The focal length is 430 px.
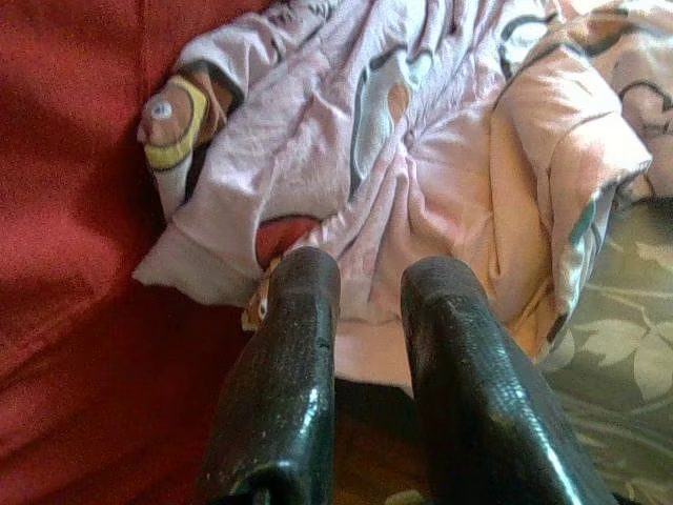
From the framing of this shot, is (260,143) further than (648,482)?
No

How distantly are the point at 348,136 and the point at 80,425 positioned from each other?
0.287 m

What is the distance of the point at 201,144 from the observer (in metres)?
0.276

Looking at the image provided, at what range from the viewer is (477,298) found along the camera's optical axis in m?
0.077

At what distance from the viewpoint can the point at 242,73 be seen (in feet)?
0.966

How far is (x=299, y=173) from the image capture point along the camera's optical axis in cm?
29.5

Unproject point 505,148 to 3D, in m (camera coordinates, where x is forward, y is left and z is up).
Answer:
(0.310, -0.121, 0.077)

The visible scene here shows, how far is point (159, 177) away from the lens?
0.853 feet

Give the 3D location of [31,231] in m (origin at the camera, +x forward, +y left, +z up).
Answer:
(0.204, 0.148, 0.011)

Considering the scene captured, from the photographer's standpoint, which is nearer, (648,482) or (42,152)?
(42,152)

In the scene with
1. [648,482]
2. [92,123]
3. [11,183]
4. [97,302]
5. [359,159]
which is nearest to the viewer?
[11,183]

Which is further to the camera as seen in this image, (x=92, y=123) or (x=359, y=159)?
(x=359, y=159)

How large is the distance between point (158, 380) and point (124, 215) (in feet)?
0.550

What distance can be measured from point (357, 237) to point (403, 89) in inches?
4.94

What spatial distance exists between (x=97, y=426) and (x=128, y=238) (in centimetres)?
16.0

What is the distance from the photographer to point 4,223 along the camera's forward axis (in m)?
0.189

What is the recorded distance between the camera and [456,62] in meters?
0.401

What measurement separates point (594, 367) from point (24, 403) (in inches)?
14.85

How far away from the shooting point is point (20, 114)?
0.563 ft

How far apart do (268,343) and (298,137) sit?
0.836ft

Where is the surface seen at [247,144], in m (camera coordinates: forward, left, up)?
(0.291, 0.062, 0.075)

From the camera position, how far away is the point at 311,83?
32.0cm

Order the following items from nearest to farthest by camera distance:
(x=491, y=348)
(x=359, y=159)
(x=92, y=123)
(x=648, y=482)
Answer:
(x=491, y=348) → (x=92, y=123) → (x=359, y=159) → (x=648, y=482)
